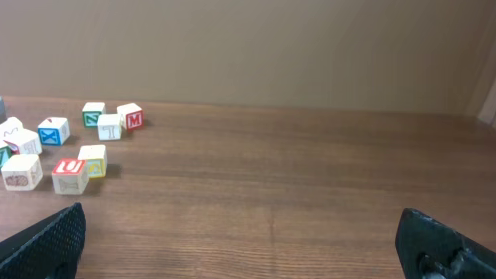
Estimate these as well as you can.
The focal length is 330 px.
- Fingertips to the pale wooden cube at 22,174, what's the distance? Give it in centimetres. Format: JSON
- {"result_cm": 37.4}
